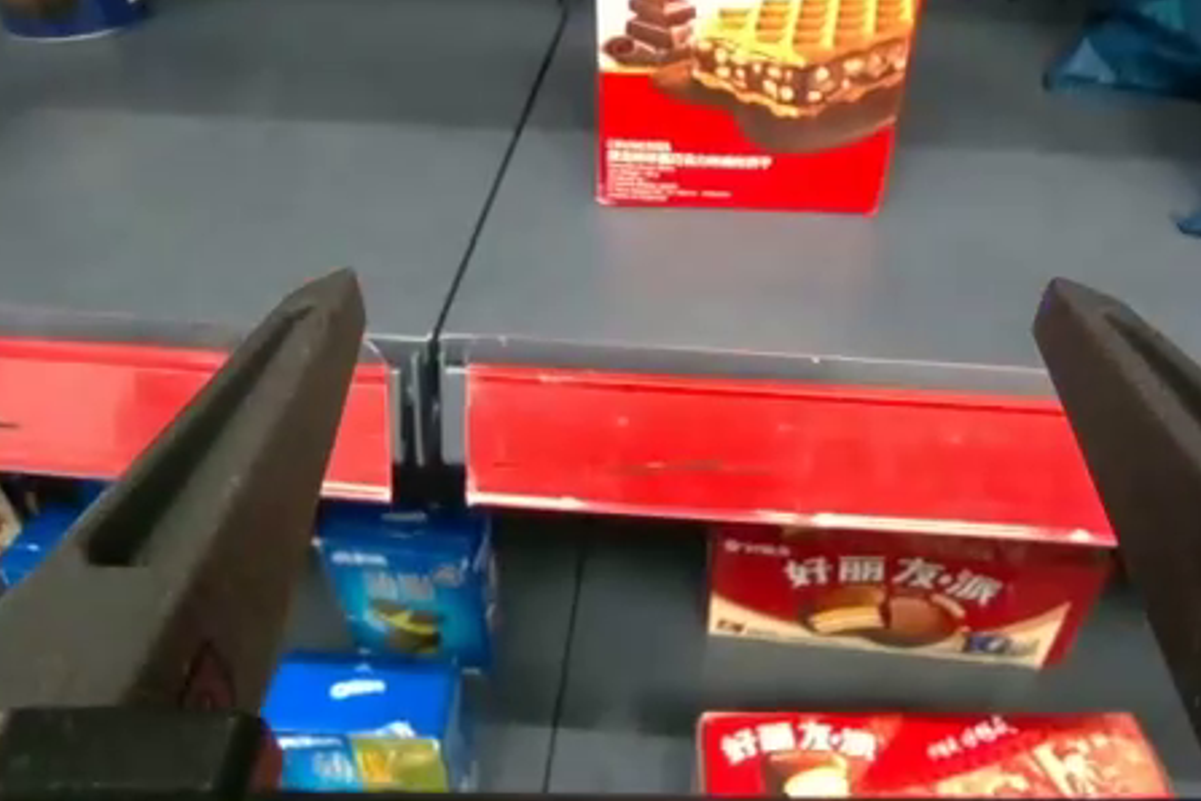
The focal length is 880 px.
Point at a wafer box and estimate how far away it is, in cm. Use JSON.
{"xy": [769, 22], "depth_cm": 28.8}
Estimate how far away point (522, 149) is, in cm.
35.7
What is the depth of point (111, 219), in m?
0.305
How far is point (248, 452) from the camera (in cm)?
9.2
